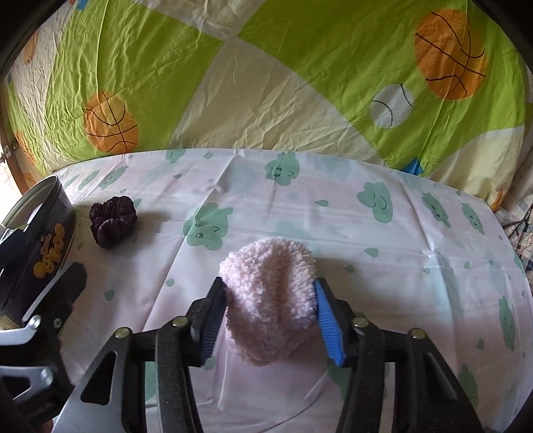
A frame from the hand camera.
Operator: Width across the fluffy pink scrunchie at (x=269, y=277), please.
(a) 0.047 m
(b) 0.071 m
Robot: a
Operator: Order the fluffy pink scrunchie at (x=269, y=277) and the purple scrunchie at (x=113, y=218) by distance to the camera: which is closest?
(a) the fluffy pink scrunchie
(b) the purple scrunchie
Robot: a
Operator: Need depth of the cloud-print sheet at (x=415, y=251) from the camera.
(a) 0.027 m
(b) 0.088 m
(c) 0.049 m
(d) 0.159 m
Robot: d
